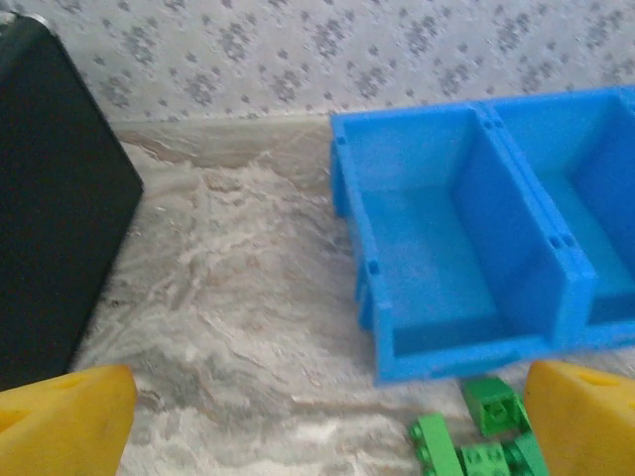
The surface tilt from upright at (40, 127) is 1°.
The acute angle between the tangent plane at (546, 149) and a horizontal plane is 85°.
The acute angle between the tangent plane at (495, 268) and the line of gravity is 0°.
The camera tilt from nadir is 34°.
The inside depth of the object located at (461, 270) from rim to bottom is 110 mm.
